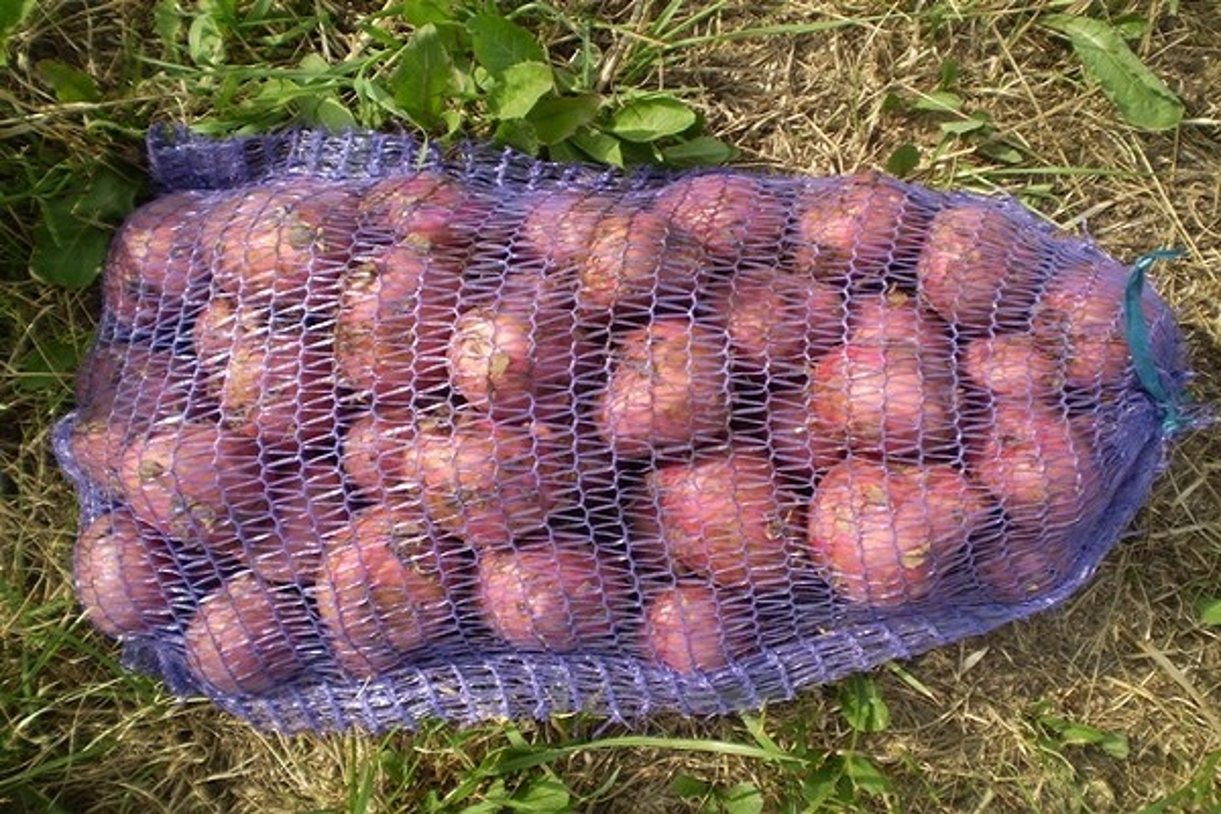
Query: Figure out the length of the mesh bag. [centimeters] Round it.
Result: 53 cm
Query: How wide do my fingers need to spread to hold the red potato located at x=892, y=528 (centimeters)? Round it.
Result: 7 cm
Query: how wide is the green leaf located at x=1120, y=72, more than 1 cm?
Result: yes
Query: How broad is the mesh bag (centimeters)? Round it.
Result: 26 cm
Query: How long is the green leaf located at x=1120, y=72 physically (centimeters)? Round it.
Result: 9 cm
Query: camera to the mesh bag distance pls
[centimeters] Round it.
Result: 83 cm
